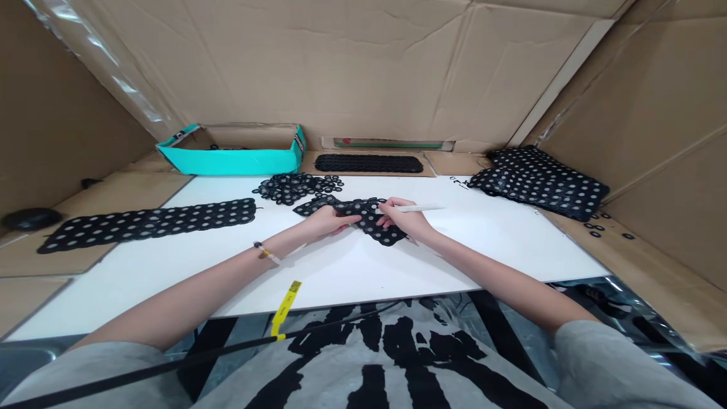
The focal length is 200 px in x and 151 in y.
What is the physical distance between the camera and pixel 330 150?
0.686m

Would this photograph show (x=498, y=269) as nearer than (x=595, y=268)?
Yes

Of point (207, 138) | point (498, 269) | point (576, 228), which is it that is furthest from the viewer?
point (207, 138)

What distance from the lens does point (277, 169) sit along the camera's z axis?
53.8cm

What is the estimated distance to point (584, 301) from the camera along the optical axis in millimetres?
948

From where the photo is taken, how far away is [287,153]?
19.76 inches

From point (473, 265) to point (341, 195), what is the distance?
341 mm

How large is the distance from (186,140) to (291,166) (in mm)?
327

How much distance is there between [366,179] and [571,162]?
1.991 feet

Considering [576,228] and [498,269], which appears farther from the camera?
[576,228]

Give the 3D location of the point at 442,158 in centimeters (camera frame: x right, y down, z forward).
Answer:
(28.0, -21.8, 69.8)

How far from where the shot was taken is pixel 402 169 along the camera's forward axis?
1.989 feet

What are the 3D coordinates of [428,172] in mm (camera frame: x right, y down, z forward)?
(200, -132, 611)

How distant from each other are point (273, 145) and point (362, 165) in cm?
28.5

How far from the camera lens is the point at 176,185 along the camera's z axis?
1.692 ft

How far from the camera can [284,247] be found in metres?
0.320

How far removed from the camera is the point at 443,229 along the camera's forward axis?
44.1 centimetres

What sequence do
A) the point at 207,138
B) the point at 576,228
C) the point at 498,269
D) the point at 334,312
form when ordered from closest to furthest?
the point at 498,269, the point at 334,312, the point at 576,228, the point at 207,138

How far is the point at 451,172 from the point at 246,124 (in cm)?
63.3

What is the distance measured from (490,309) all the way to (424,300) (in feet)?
0.472

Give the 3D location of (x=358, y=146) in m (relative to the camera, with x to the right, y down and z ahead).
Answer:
(-0.016, -0.287, 0.753)

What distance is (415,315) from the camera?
1.077 ft
